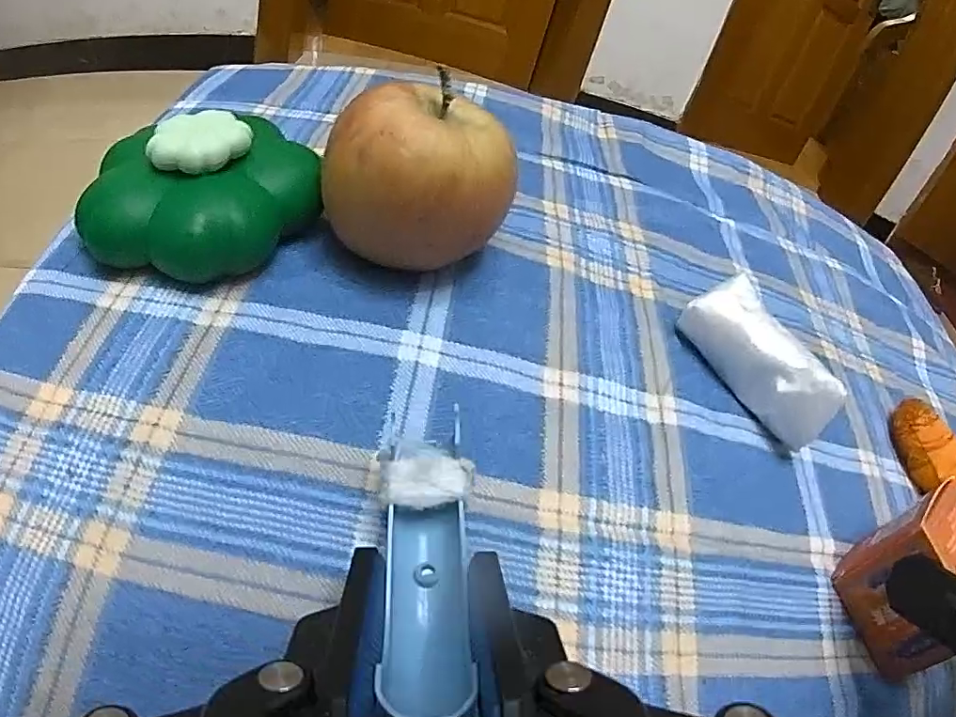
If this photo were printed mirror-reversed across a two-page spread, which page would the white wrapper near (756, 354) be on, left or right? left
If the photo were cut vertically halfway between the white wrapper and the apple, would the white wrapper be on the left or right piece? right
